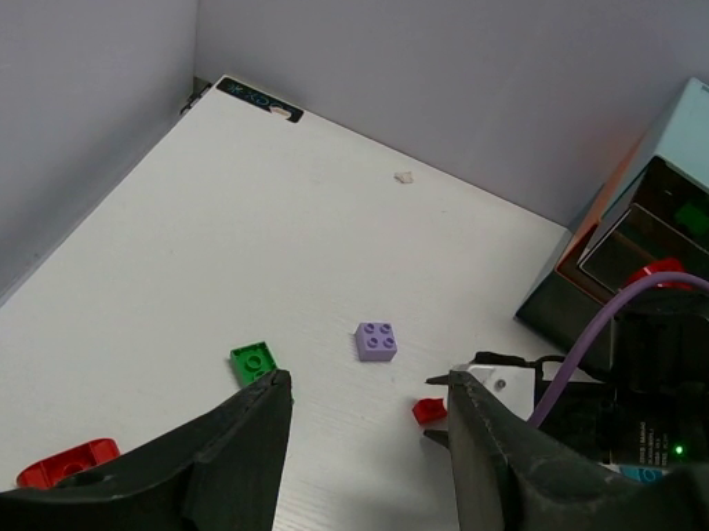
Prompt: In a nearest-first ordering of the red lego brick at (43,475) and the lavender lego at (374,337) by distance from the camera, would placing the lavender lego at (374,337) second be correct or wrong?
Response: correct

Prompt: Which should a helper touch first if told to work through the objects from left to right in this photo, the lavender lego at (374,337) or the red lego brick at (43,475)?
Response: the red lego brick

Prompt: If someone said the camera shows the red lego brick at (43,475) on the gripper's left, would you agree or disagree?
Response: agree

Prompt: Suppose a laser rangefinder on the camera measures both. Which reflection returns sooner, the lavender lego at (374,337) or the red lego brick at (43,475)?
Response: the red lego brick

